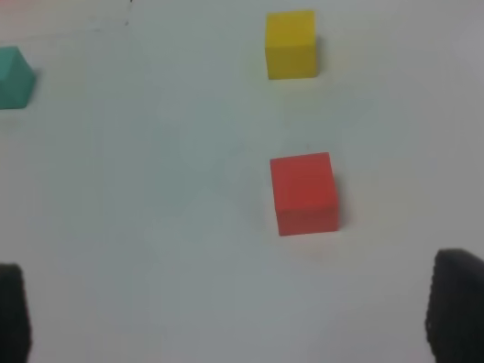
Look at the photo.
Does the TCP fall short of the yellow cube at (291, 38) after 700 mm along its heading? (Y/N) Answer: N
how far forward must the claw go to be level with the red block at (303, 183)
[mm] Roughly is fine. Answer: 228 mm
need to line the fingers up with the red block at (303, 183), which way, left or right? Answer: right
Lateral offset, tool tip to the yellow cube at (291, 38)? [mm] Roughly is fine. Answer: right 77 mm
